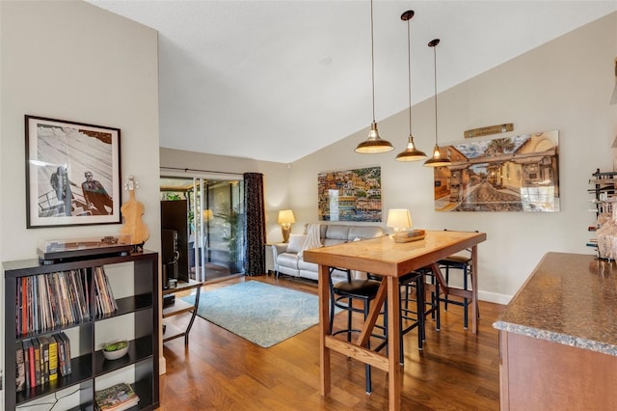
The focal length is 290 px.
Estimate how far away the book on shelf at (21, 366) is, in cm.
165.6
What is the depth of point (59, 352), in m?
1.809
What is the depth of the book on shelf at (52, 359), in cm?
177.3
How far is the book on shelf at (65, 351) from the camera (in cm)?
182.5
